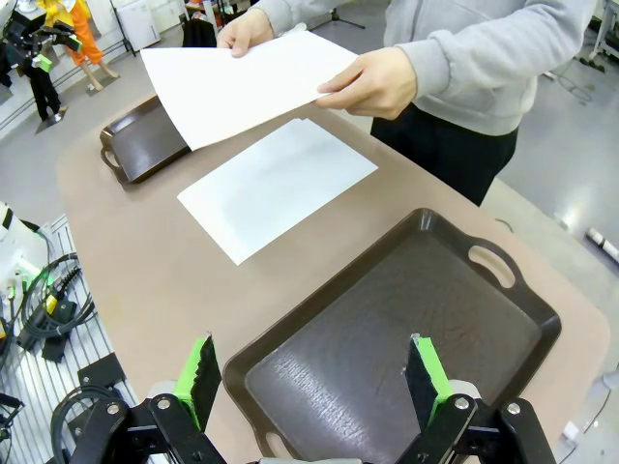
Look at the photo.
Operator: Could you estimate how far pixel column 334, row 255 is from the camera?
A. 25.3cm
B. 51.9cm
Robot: B. 51.9cm
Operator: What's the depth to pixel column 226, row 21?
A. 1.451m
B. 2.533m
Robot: B. 2.533m
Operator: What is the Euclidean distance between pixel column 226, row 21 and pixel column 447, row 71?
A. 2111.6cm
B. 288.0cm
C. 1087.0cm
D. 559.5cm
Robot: B. 288.0cm
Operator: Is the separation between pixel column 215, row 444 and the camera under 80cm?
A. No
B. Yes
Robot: B. Yes
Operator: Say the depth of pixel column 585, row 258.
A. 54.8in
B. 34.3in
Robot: A. 54.8in
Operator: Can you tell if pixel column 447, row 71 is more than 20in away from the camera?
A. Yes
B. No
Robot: B. No
